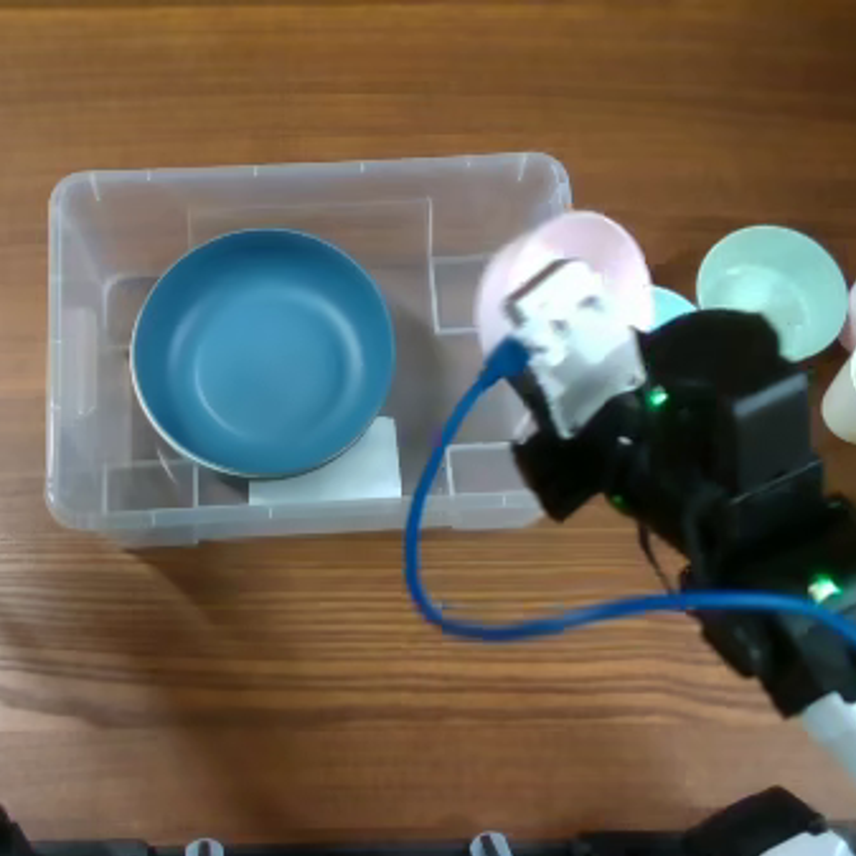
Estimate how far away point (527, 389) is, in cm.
63.5
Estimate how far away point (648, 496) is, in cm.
57.3
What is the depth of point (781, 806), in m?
0.71
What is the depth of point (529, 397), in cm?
63.1
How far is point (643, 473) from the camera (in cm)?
57.8
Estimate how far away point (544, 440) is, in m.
0.61
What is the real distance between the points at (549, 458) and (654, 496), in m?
0.07
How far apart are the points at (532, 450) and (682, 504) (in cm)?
8.7
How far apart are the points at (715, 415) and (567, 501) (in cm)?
15.6
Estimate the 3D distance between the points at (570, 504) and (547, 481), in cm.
2.8
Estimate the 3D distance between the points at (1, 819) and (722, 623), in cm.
45.8
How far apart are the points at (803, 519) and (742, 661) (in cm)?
7.7
